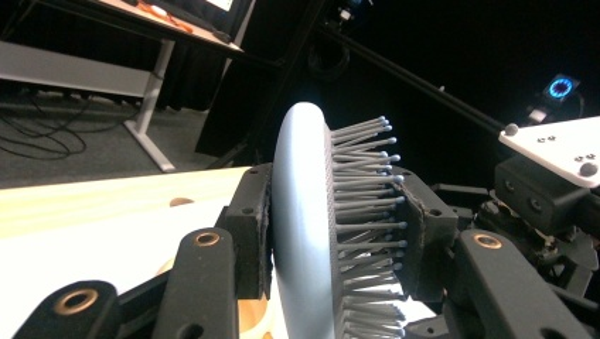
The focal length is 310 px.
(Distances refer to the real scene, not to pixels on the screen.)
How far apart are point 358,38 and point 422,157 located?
24.10 inches

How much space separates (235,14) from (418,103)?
1.100 m

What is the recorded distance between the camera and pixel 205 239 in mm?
71

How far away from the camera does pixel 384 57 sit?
4.381ft

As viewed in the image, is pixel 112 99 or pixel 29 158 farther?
pixel 112 99

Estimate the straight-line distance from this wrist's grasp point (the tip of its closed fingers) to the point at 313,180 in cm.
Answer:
3.1

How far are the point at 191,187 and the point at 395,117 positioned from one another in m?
1.047

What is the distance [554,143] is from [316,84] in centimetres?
144.4

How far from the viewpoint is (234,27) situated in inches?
67.36

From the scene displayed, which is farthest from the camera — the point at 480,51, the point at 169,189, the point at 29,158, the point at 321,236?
the point at 29,158

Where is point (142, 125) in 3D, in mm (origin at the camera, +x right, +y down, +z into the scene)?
(-867, -243, 1691)

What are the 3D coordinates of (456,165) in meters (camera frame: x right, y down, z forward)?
(0.634, -0.011, 1.226)

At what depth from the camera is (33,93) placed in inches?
62.76

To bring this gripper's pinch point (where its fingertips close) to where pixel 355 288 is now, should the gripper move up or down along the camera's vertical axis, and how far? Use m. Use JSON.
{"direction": "down", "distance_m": 0.028}

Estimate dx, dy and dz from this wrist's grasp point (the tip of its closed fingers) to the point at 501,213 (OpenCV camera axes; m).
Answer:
(0.122, 0.023, 0.086)

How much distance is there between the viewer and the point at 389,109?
1352mm

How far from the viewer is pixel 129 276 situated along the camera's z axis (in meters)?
0.317

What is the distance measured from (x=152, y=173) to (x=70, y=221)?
1.278 meters

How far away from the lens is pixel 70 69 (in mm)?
1348

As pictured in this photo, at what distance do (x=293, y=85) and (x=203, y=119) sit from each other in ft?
3.465

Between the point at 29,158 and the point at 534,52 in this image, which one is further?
the point at 29,158

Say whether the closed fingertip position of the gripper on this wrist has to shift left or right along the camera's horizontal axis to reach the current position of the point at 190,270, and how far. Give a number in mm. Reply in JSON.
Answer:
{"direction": "left", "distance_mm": 32}

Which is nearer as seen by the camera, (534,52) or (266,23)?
(534,52)

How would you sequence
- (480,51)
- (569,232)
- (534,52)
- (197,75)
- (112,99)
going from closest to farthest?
(569,232) → (534,52) → (480,51) → (112,99) → (197,75)

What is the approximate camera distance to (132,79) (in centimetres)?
157.2

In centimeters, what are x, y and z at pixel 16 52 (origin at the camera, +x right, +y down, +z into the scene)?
(-110.5, -45.4, 119.3)

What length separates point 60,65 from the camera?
4.311 feet
